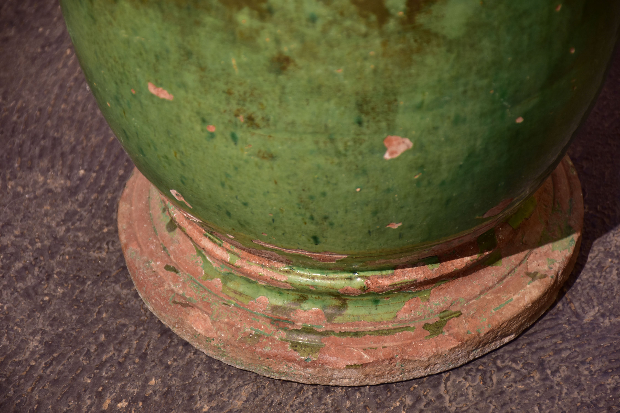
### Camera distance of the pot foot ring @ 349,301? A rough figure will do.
63cm

